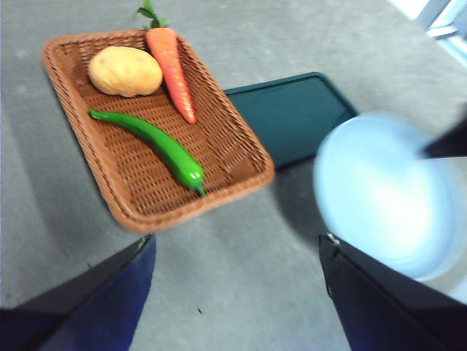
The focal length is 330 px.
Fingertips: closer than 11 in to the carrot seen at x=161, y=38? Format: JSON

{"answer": false}

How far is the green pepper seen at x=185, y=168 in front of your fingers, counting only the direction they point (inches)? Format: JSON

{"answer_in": 9.9}

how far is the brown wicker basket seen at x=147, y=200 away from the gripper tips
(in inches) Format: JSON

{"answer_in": 10.7}

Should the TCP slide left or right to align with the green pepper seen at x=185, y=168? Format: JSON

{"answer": "left"}

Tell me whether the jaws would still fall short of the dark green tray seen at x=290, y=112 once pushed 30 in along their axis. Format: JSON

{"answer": false}

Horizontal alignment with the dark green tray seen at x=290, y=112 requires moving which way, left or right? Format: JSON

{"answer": "right"}

